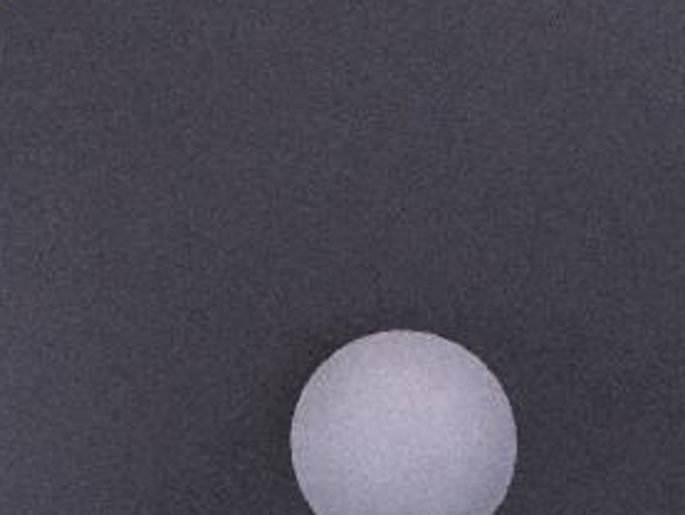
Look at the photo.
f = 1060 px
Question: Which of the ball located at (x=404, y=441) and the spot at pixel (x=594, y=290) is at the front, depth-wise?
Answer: The nearer one is the ball located at (x=404, y=441).

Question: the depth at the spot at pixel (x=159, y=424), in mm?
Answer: About 201 mm from the camera.

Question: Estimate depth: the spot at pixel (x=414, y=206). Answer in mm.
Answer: The depth is 207 mm.

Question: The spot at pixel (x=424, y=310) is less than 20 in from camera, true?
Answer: Yes

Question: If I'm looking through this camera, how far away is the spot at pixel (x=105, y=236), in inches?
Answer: About 7.9 in.

